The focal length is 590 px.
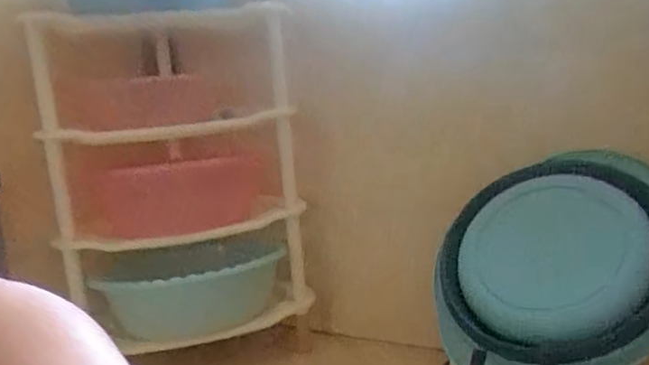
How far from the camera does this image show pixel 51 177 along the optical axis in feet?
3.504

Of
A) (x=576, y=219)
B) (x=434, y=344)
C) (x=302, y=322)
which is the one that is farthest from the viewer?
(x=302, y=322)

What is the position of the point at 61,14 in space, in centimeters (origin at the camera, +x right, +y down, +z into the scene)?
(-44.1, -28.2, 100.4)

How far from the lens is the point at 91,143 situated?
3.427 feet

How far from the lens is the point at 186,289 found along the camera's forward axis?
1157 mm

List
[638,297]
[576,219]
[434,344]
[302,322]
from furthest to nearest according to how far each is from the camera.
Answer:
[302,322] → [434,344] → [576,219] → [638,297]

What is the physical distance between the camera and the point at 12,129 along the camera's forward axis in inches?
41.54

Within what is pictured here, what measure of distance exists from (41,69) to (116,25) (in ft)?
0.484

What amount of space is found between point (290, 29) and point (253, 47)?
151 millimetres

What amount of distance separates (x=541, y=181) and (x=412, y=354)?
0.495 m

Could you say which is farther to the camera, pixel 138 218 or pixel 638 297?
pixel 138 218

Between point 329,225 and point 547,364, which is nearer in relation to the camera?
point 547,364

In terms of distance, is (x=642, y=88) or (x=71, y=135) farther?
(x=642, y=88)

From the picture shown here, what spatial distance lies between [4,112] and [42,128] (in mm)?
74

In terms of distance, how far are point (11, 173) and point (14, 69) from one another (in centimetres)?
18.3

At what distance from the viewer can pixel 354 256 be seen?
1298 mm

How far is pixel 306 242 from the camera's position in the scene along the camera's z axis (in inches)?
52.56

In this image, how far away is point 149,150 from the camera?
1.047 meters

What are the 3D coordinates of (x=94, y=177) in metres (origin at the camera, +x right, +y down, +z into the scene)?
(-0.408, -0.009, 1.064)

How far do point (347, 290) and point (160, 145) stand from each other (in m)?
0.527

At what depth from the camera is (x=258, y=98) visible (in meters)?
1.317

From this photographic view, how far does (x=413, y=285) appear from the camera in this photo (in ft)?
4.067

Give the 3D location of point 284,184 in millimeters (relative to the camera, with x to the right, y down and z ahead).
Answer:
(-78, 4, 1169)
